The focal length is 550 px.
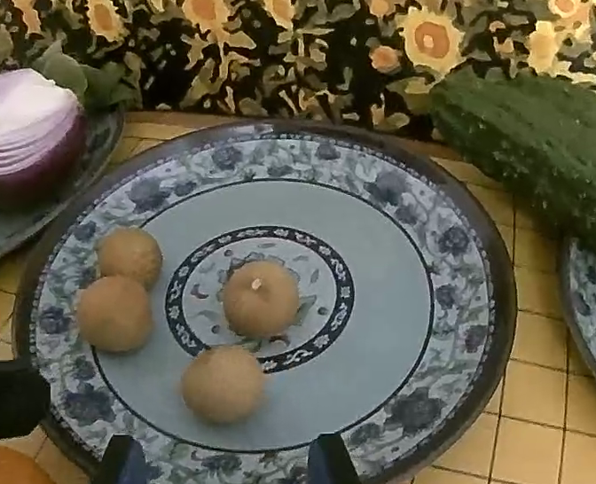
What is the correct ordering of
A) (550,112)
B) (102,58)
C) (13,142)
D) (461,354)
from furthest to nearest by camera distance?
(102,58), (13,142), (550,112), (461,354)

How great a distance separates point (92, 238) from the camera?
0.211 meters

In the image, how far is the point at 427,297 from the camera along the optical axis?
188 mm

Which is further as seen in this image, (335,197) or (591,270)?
(335,197)

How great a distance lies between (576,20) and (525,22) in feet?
0.078

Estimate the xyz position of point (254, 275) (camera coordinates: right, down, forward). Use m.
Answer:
(-0.014, 0.010, 0.169)

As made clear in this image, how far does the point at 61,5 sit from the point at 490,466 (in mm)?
304

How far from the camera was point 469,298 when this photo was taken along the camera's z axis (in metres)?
0.180

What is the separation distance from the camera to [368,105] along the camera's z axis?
267mm

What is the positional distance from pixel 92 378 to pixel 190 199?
0.092m

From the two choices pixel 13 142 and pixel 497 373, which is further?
pixel 13 142

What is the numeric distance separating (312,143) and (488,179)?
0.082 m

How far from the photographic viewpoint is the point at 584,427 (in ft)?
0.506

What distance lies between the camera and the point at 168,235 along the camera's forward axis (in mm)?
217

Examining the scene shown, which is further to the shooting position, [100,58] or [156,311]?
[100,58]

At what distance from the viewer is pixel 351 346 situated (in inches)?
6.93

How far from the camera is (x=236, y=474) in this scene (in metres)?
0.141

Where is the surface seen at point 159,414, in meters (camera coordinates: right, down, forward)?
(-0.043, 0.053, 0.159)

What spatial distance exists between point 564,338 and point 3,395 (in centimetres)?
17.9

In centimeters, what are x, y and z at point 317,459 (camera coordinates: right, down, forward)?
(0.5, 4.4, 10.4)

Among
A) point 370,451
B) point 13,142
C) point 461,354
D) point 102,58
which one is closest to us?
point 370,451

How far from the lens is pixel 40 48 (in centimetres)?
29.3

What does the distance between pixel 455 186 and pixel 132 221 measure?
132 mm
